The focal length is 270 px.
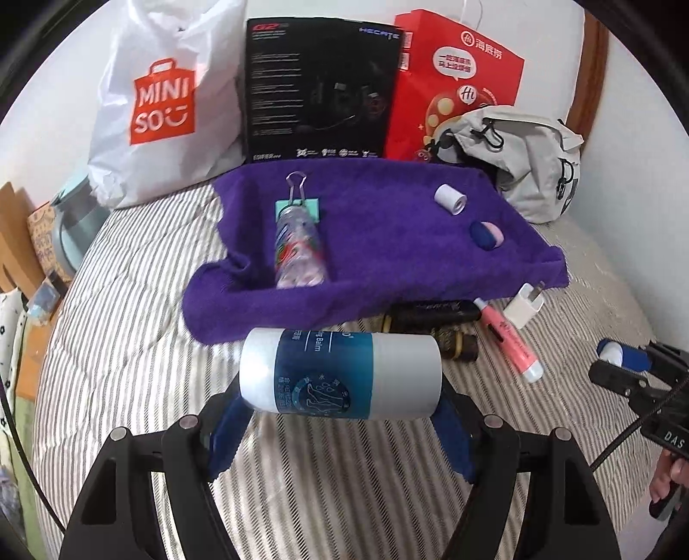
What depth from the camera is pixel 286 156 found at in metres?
0.341

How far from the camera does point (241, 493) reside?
11.0 centimetres

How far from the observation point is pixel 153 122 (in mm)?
189

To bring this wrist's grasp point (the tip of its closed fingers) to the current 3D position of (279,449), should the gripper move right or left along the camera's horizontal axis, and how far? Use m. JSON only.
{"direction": "left", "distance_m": 0.035}

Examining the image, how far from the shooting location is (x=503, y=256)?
0.253 meters

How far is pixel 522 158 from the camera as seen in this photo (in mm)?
273

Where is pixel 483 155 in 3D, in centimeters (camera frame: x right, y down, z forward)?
(20.0, -19.9, 28.9)

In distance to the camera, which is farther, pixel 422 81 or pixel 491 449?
pixel 422 81

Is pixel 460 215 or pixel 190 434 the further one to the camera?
pixel 460 215

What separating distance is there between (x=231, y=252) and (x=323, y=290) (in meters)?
0.072

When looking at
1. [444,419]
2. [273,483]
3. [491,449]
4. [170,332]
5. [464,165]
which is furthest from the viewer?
[464,165]

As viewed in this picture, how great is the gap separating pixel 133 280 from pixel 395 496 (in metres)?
0.276

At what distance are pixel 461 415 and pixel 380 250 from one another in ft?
0.585

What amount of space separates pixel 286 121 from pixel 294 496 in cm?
40.0

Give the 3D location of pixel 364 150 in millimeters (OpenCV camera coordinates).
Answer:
(36, -226, 356)

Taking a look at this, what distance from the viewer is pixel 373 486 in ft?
0.393

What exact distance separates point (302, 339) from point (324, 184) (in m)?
0.247

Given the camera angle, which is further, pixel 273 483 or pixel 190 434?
pixel 273 483

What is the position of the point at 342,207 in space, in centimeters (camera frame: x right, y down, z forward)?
(0.2, -9.9, 27.4)

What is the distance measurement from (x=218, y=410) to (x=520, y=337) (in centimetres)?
22.9

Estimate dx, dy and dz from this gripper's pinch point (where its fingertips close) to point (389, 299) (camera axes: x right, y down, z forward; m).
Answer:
(0.033, -0.035, 0.045)

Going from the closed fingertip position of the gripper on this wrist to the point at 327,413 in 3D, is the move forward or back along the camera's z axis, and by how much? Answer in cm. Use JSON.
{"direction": "back", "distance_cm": 4.2}

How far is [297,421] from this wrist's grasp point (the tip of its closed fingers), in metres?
0.046

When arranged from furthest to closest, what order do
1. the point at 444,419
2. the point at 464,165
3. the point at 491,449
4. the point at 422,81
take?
the point at 464,165, the point at 422,81, the point at 444,419, the point at 491,449

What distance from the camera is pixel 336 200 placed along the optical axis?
0.929 feet

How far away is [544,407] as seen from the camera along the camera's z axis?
14.9cm

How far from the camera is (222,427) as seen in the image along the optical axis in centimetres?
7.1
